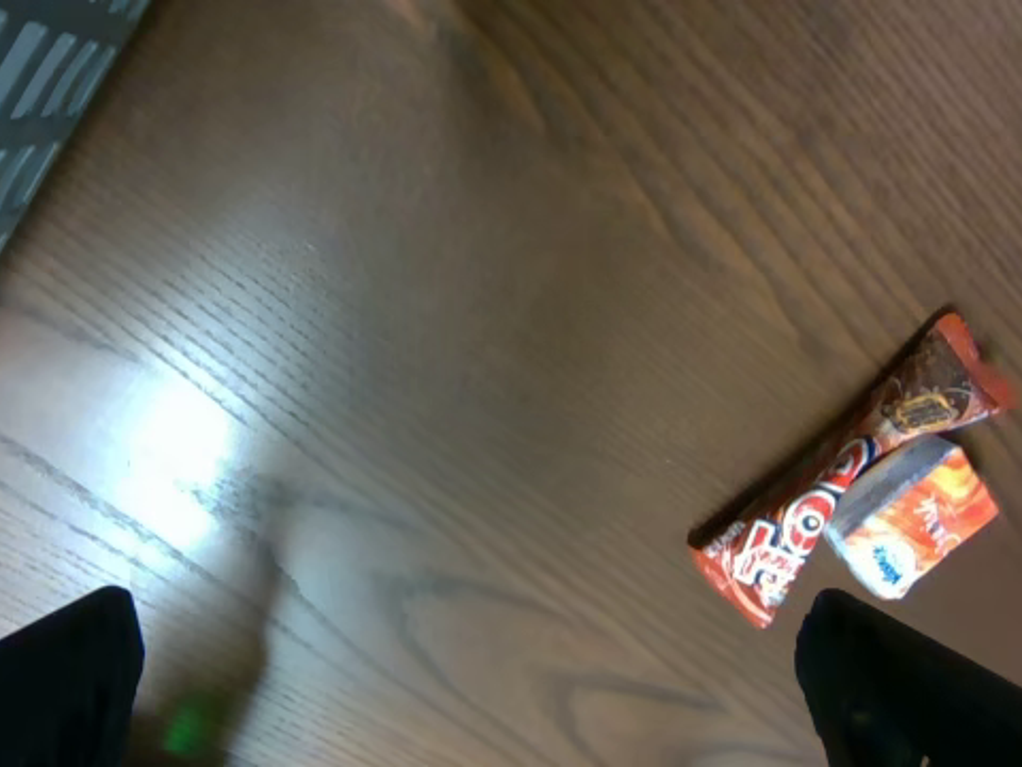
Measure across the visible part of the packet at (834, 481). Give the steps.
True size ≈ 16.9 cm
Edge pixels: (718, 588), (976, 353)
Size in pixels = sqrt((976 - 718)^2 + (588 - 353)^2) = 349 px
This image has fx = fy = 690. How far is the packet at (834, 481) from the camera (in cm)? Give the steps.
Distance from the camera = focal length * true size / size in pixels = 690 * 16.9 / 349 = 33.4 cm
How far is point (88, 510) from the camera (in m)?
0.316
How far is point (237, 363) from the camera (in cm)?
30.4
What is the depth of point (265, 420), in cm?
31.4
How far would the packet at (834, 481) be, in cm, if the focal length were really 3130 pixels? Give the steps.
Distance from the camera = focal length * true size / size in pixels = 3130 * 16.9 / 349 = 151.6 cm
